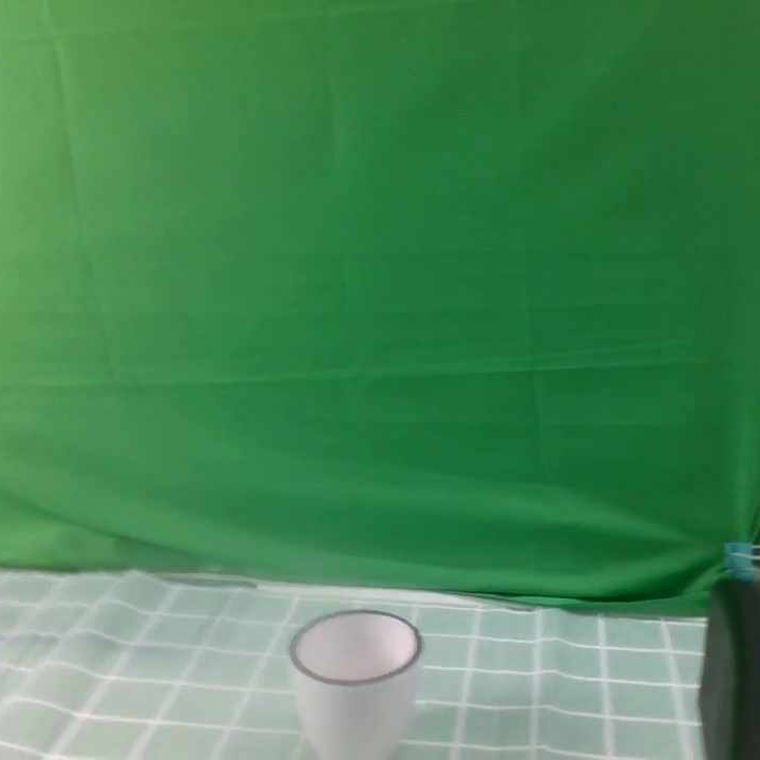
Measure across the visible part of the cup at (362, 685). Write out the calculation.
True size ≈ 6.9 cm
Edge pixels: (293, 685), (417, 685)
Apparent size = 417 − 293 = 124 px
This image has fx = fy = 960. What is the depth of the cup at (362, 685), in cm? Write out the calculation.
Depth = focal length × true size ÷ apparent size = 960 × 6.9 ÷ 124 = 53.4 cm
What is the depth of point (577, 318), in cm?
70.3
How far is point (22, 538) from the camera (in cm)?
78.9
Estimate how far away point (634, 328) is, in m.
0.70
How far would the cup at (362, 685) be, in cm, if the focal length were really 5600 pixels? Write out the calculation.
Depth = focal length × true size ÷ apparent size = 5600 × 6.9 ÷ 124 = 311.6 cm
